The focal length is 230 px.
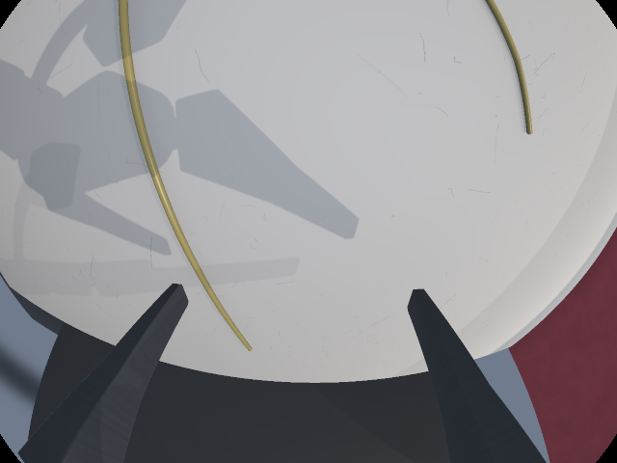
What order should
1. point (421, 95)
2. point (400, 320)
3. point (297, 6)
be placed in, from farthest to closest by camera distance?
1. point (400, 320)
2. point (421, 95)
3. point (297, 6)

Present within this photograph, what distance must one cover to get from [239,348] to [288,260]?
0.427 ft

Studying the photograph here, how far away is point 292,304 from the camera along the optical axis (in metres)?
0.15

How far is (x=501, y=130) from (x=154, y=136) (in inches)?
6.74

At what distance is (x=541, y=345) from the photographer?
14.77 inches

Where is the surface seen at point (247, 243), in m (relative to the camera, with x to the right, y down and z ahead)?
(-0.032, 0.006, 0.117)

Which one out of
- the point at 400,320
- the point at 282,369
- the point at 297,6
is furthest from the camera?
the point at 282,369

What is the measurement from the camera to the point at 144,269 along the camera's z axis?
0.402 ft

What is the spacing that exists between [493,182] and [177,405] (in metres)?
0.59

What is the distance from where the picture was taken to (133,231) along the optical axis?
0.10m

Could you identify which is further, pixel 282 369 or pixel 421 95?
pixel 282 369

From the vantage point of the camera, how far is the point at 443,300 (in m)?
0.18

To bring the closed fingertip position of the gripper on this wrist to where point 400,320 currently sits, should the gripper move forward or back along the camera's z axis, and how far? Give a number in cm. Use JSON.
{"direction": "forward", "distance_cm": 9.0}

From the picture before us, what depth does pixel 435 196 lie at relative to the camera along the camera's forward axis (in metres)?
0.11

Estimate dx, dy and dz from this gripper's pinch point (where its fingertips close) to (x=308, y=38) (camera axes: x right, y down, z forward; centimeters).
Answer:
(0.7, -10.0, -3.5)

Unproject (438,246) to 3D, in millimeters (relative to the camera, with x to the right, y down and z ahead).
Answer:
(84, 10, 132)

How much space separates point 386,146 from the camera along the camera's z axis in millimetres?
91

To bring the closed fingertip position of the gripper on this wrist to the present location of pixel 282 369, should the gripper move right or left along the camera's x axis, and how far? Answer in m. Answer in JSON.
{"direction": "left", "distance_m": 0.023}

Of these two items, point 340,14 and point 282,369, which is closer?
point 340,14

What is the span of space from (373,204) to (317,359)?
0.19 m

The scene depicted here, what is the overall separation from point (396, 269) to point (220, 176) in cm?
11.7

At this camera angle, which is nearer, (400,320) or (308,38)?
(308,38)

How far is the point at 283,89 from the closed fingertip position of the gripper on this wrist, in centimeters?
8.6

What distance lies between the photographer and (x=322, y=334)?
0.605 ft

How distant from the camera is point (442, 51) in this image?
64 mm

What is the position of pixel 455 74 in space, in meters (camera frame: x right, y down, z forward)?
(0.065, -0.069, 0.070)

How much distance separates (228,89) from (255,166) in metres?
0.03
